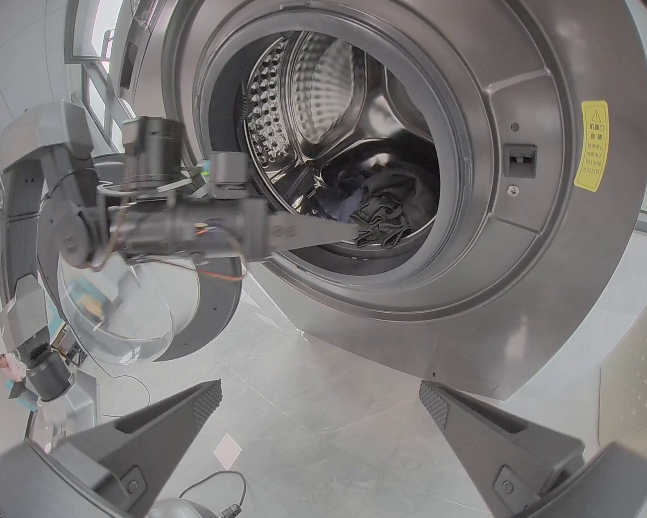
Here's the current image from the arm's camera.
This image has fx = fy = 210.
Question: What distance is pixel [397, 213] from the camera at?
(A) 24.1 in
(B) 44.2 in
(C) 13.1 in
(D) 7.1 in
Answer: C

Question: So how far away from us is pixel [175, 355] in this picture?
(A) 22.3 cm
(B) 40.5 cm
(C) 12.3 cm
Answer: B

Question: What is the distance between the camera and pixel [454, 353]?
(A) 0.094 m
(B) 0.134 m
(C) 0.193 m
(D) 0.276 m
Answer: D

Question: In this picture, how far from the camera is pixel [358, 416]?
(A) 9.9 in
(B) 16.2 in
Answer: B

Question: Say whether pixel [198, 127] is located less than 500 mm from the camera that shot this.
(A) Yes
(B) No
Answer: A

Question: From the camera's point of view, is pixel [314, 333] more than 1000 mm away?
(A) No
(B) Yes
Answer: A

